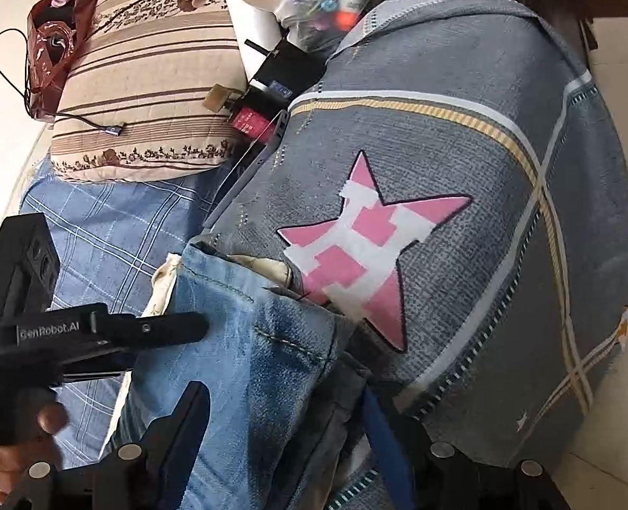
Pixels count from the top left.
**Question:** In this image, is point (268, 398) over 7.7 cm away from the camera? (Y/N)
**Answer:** Y

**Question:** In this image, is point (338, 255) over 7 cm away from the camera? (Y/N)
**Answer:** Y

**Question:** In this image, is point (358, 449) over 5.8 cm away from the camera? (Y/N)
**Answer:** Y

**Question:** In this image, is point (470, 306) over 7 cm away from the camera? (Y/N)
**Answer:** Y

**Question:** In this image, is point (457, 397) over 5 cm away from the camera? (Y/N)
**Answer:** Y

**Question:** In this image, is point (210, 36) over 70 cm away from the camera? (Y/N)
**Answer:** N

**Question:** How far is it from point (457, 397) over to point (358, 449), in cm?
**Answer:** 4.3 cm

